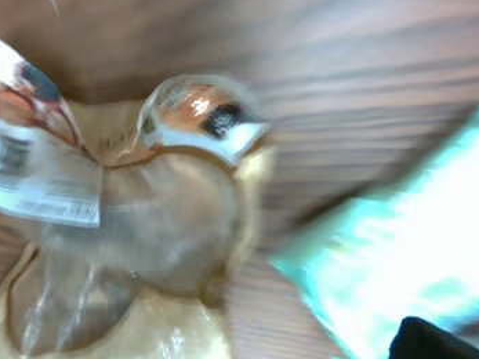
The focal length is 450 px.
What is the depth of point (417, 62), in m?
0.205
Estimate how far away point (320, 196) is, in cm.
22.3
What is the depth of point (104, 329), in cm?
21.1
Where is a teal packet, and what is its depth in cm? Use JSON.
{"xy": [436, 250], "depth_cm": 19.8}
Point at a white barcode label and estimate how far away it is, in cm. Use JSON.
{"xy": [37, 176], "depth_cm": 17.5}
